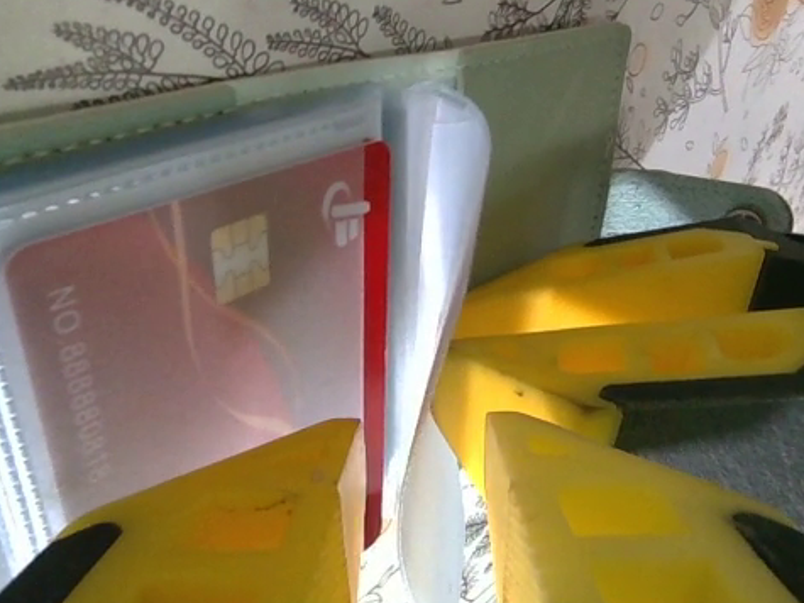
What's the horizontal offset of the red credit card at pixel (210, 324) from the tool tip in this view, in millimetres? Left 29 mm
